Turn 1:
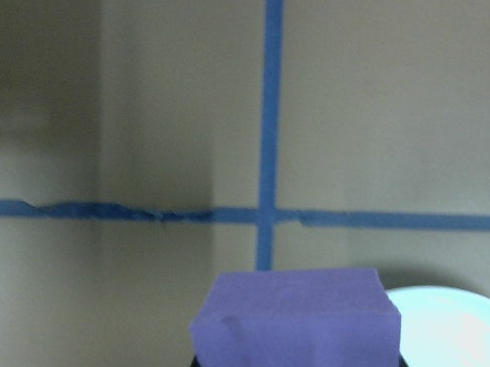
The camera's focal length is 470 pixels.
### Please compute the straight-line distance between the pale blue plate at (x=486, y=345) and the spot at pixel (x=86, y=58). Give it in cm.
28.4

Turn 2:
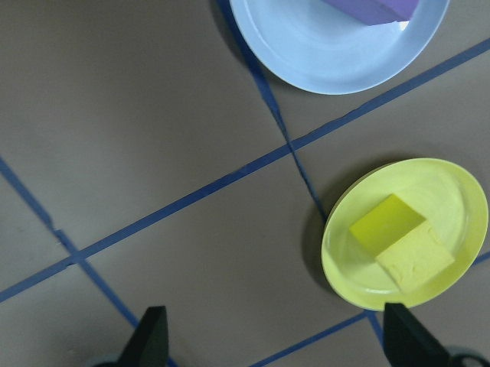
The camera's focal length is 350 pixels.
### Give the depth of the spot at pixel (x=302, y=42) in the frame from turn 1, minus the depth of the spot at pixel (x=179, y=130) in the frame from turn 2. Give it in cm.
-6.7

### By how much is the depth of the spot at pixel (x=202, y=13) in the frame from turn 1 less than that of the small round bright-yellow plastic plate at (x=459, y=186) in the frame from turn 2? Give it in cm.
11.9

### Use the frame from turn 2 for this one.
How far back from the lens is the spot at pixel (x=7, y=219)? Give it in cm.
34.1

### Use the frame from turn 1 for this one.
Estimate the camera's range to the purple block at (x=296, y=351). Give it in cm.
12.4

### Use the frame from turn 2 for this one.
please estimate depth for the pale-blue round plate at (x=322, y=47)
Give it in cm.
30.9

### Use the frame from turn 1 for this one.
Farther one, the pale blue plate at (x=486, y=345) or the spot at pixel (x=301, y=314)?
pale blue plate at (x=486, y=345)

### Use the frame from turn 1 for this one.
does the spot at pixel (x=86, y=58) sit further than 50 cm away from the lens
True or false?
False

